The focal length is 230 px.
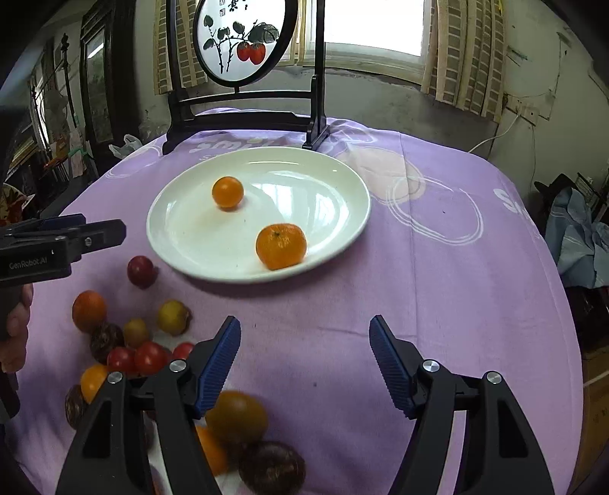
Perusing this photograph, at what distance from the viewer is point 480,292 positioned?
19.3cm

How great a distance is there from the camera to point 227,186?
248 mm

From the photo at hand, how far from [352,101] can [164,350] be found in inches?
41.65

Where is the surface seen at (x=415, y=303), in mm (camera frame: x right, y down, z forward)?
(99, 39, 192)

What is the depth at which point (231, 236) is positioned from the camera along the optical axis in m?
0.24

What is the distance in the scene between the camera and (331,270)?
21.8cm

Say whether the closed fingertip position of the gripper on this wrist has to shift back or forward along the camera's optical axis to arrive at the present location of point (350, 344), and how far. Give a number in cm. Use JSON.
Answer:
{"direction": "forward", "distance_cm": 4.1}

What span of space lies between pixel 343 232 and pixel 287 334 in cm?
11.4

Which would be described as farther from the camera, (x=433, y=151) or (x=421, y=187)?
(x=433, y=151)

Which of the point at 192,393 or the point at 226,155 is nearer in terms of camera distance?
the point at 192,393

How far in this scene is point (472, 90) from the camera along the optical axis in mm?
492

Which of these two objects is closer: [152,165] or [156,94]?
[152,165]

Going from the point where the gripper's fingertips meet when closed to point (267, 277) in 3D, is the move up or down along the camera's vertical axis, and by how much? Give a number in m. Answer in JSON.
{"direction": "up", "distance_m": 0.024}

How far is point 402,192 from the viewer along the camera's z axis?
29.7 centimetres

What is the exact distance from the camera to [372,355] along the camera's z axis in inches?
6.46

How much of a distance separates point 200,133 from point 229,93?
165 mm

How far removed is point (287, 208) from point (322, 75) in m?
0.26

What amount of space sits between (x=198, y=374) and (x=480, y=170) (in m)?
0.55

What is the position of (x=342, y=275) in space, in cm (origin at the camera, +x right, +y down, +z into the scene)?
(3.4, 1.5, 21.4)

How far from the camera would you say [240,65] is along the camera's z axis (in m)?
0.32

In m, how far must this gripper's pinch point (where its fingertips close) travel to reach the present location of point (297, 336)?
0.05

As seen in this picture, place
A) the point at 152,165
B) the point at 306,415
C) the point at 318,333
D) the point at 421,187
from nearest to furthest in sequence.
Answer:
the point at 306,415
the point at 318,333
the point at 421,187
the point at 152,165

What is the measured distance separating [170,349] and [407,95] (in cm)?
107.9

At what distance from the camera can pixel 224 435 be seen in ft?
0.34

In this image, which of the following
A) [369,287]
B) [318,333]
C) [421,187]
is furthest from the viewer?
[421,187]

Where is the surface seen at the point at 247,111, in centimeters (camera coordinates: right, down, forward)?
(-12.2, -30.8, 40.8)

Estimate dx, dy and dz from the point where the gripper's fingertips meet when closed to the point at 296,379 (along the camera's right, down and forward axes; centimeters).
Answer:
(-0.8, 4.9, 2.3)
